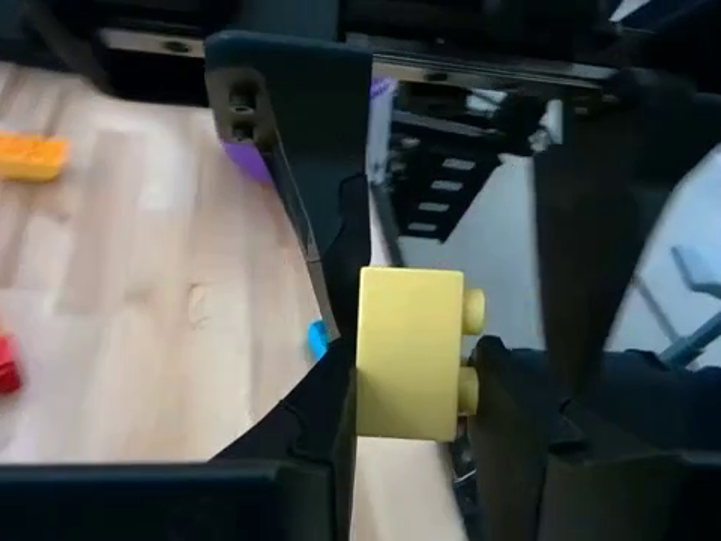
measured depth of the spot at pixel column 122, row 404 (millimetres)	313
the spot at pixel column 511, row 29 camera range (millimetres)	110
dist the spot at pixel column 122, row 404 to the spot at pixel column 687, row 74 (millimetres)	334
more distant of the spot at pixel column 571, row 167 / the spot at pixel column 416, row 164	spot at pixel column 416, row 164
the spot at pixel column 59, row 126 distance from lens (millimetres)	452
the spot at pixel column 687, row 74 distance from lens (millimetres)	126
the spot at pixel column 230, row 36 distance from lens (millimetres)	86
